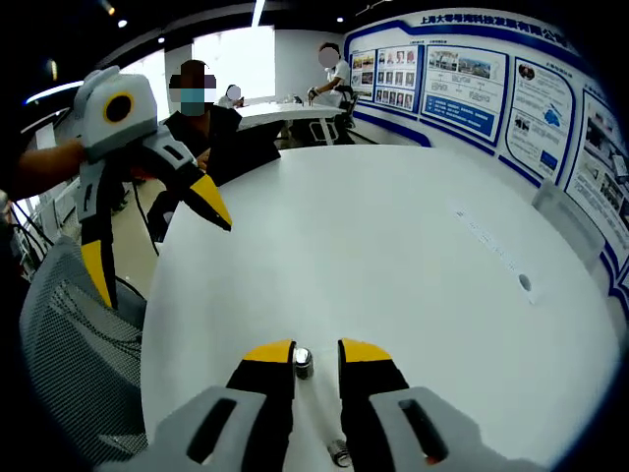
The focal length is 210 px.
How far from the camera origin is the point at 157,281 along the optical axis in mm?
237

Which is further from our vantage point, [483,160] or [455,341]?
[483,160]

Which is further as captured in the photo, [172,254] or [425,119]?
[425,119]

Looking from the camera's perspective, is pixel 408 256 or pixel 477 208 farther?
pixel 477 208

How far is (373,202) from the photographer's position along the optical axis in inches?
15.46

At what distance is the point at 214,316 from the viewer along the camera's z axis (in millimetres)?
209

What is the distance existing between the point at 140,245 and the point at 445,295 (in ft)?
7.150

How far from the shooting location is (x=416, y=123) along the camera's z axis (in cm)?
223.7

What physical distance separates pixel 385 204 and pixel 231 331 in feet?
1.129

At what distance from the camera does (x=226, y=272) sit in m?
0.257

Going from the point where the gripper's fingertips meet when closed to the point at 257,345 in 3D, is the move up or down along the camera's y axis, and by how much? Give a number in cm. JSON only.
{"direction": "down", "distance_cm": 4.3}

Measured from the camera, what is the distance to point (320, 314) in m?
0.218

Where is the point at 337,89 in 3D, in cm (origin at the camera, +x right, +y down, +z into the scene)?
(23.8, -187.6, 202.6)

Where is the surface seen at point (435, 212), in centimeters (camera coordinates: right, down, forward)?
(24.2, -6.3, 37.6)

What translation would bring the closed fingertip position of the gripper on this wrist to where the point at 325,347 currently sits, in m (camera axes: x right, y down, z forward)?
(0.004, 0.042, 0.063)

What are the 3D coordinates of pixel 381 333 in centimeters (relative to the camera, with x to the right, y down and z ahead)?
(6.8, 9.6, 19.9)

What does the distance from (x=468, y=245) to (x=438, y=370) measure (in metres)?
0.242

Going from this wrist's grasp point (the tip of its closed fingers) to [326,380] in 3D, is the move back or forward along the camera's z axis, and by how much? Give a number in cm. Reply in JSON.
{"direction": "forward", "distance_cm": 3.8}

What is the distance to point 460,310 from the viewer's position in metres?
0.212

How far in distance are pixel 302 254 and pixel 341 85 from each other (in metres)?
2.619

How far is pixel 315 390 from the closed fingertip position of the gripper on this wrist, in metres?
0.079

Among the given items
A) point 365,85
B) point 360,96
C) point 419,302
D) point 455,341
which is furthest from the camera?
point 360,96

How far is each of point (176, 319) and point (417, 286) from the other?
30.7cm

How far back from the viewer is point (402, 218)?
13.92 inches

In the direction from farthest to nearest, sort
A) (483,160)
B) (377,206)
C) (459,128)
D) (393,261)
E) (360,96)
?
(360,96) → (459,128) → (483,160) → (377,206) → (393,261)

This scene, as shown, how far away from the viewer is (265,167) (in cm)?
52.9

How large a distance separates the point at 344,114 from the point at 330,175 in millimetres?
2187
